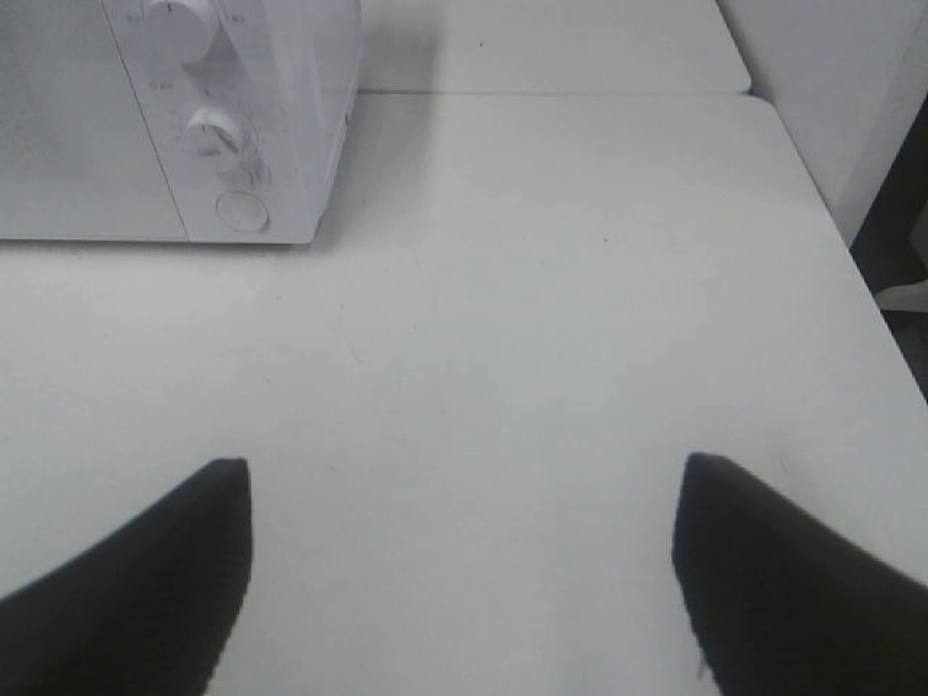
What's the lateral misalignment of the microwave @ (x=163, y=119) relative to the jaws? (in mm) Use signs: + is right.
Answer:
-184
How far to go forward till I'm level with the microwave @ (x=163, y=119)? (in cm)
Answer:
38.5
